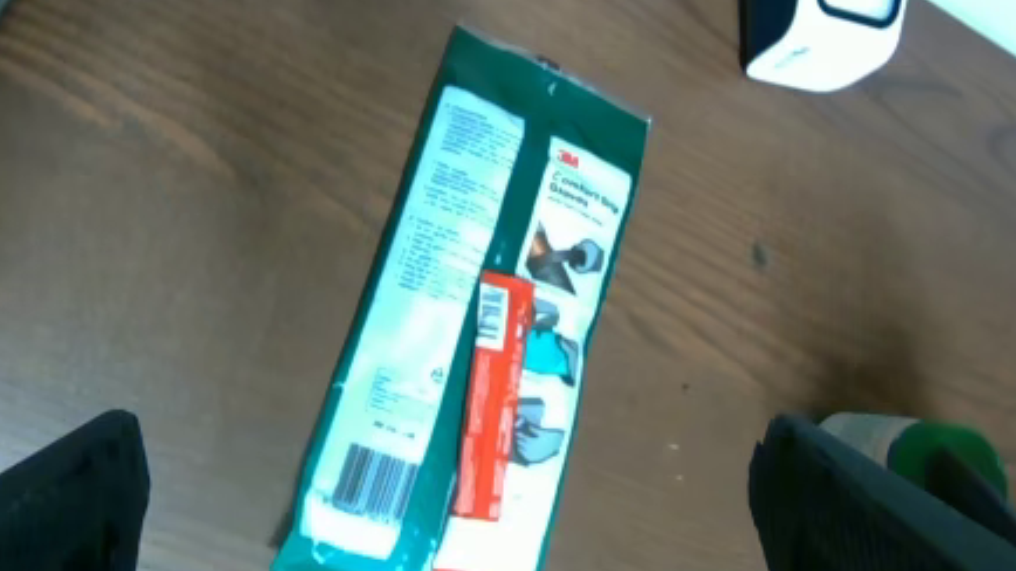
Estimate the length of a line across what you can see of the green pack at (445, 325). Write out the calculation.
Actual size ≈ 12.8 cm
Edge pixels: (362, 299), (581, 369)
Size in pixels = √((581 − 362)² + (369 − 299)²) = 230 px
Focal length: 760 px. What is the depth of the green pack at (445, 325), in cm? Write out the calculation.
Distance from the camera = focal length × actual size / size in pixels = 760 × 12.8 / 230 = 42.3 cm
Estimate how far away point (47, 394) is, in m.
0.337
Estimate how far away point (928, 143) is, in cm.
57.6
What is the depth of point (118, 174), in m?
0.365
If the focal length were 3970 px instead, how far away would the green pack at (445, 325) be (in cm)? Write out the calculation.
Distance from the camera = focal length × actual size / size in pixels = 3970 × 12.8 / 230 = 220.9 cm
